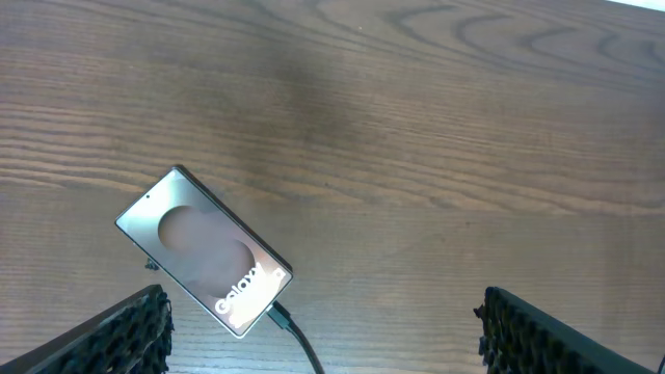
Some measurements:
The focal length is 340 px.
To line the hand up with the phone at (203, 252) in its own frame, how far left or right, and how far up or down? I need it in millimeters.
Left by 128 millimeters, down by 130 millimeters
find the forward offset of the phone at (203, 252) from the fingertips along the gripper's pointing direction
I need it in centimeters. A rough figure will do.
Approx. 20 centimeters
